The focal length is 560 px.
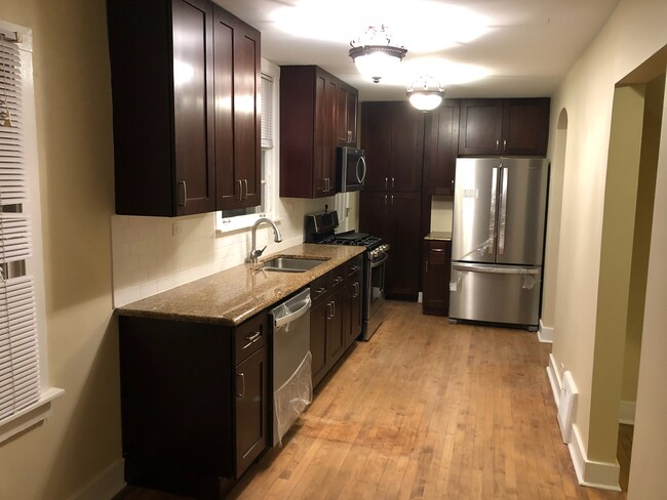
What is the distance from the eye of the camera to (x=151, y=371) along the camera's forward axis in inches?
105

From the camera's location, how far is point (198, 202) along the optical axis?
109 inches

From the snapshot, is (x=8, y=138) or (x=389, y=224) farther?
(x=389, y=224)

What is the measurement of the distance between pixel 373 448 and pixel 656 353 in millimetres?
1793

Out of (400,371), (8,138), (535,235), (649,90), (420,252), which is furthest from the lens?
(420,252)

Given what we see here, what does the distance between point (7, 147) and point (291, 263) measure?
8.50 feet

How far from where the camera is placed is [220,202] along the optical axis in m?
3.02

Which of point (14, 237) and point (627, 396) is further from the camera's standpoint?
point (627, 396)

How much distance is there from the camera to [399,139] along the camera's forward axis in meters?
6.60

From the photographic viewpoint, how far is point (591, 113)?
3330mm

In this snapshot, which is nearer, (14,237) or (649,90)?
(14,237)

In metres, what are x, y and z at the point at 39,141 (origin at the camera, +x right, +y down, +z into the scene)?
(-1.16, -0.43, 2.19)

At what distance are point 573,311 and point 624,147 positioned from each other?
1217mm

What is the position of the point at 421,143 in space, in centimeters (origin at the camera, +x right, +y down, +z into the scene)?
(103, -125, 655)

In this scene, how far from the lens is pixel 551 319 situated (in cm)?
542

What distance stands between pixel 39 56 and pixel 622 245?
276cm

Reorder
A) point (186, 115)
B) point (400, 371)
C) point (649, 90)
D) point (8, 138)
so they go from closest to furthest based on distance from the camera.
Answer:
point (8, 138), point (186, 115), point (649, 90), point (400, 371)

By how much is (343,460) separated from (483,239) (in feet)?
10.9

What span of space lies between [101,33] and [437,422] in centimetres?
292

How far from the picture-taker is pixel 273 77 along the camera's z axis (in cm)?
447

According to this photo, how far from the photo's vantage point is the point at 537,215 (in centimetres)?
561

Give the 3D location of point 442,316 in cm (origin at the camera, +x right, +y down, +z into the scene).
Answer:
(122, 74, 621)

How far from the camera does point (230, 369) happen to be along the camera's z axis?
8.41ft
